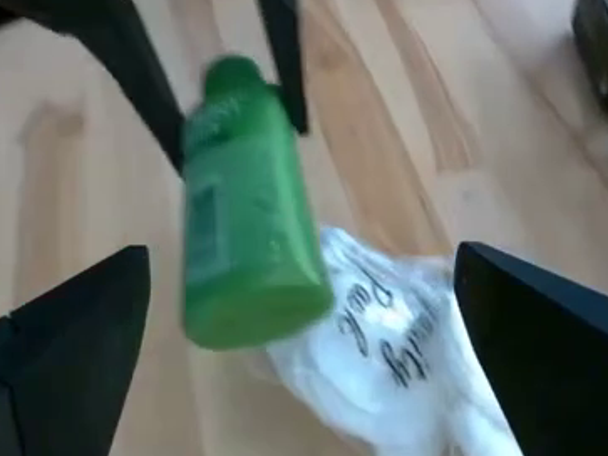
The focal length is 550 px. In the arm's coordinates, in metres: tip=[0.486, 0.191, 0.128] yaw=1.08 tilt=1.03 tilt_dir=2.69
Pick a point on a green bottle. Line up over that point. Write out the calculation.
Green bottle: at (257, 285)
Spot straight below the gripper: (315, 309)
Error right in the picture: about -0.013 m
Error up in the picture: about 0.002 m
Picture right, in the arm's axes = (cos(yaw), sin(yaw)) = (cos(1.08), sin(1.08)) = (0.471, 0.882)
Picture up, in the arm's axes = (-sin(yaw), cos(yaw)) = (-0.882, 0.471)
Move = error right * picture right + error up * picture up = -0.013 * (0.471, 0.882) + 0.002 * (-0.882, 0.471) = (-0.008, -0.011) m
New position = tip + move = (0.486, 0.191) + (-0.008, -0.011) = (0.478, 0.180) m
Distance to move = sqrt((-0.008)^2 + (-0.011)^2) = 0.014 m
Lined up before moving (within 0.02 m)? 0.014 < 0.02, so yes
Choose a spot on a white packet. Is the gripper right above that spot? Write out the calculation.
White packet: at (379, 367)
Spot straight below the gripper: (315, 309)
Error right in the picture: about 0.026 m
Error up in the picture: about 0.019 m (measured parallel to the ground, though from here the point appears below the landing spot)
Picture right, in the arm's axes = (cos(yaw), sin(yaw)) = (cos(1.08), sin(1.08)) = (0.471, 0.882)
Picture up, in the arm's axes = (-sin(yaw), cos(yaw)) = (-0.882, 0.471)
Move = error right * picture right + error up * picture up = 0.026 * (0.471, 0.882) + 0.019 * (-0.882, 0.471) = (-0.005, 0.032) m
New position = tip + move = (0.486, 0.191) + (-0.005, 0.032) = (0.481, 0.223) m
Distance to move = sqrt((-0.005)^2 + 0.032^2) = 0.032 m
Lined up (within 0.02 m)? 0.032 >= 0.02, so no
